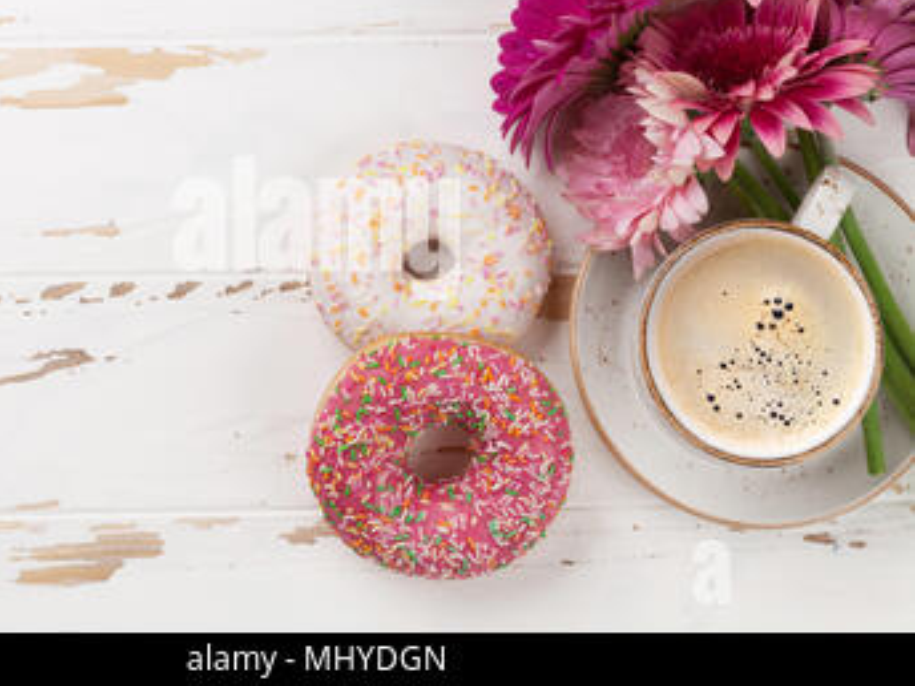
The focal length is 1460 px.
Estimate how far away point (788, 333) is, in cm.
48.8
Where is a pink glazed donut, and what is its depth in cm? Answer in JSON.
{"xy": [461, 501], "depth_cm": 50.7}
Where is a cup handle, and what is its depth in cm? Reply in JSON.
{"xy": [825, 203], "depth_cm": 48.3}
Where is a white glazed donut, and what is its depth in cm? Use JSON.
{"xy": [429, 248], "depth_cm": 51.9}
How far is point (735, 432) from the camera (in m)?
0.486
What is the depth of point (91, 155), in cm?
53.5
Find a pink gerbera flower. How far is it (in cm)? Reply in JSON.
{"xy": [748, 70], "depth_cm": 47.8}
